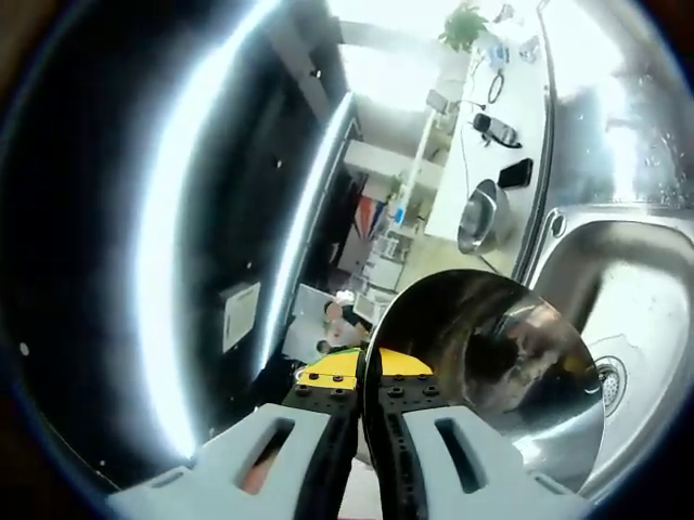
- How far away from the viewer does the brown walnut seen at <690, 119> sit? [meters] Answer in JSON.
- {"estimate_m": null}
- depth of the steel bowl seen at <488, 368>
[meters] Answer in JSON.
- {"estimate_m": 0.15}
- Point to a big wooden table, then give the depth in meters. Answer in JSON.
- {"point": null, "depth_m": null}
